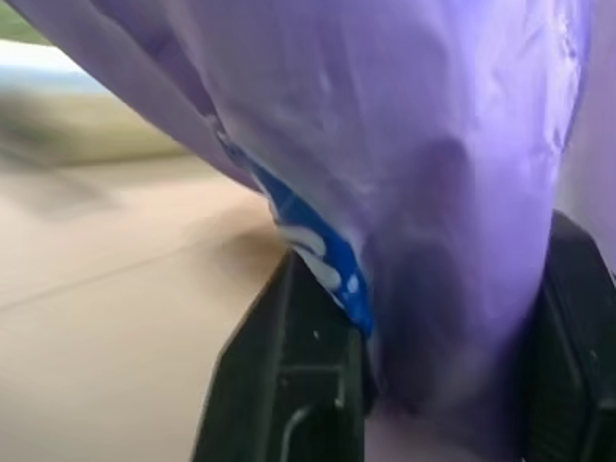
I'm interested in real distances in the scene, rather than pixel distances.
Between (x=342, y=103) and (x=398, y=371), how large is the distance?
0.100 feet

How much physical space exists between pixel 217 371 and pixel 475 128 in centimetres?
3.4

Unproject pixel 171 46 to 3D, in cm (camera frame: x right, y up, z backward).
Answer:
(-1.5, 2.1, -7.0)

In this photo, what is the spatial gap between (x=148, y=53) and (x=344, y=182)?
3.1 centimetres

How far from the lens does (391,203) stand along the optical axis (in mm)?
60

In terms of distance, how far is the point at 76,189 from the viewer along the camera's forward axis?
0.488 metres

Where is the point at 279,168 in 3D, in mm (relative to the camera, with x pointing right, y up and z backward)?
(-3, 6, -61)

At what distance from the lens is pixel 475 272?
60 mm

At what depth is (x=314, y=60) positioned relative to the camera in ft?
0.185

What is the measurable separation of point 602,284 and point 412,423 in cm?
2.8

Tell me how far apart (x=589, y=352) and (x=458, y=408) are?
1.8 centimetres

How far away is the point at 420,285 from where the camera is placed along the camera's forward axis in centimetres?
6.2

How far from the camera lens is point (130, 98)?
0.085 metres

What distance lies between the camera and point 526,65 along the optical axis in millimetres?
58

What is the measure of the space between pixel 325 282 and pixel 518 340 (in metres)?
0.022

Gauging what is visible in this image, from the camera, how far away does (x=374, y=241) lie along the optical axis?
0.061 meters

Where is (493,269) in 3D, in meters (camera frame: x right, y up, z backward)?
(0.018, -0.004, -0.060)

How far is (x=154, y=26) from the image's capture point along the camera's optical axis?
0.071 metres
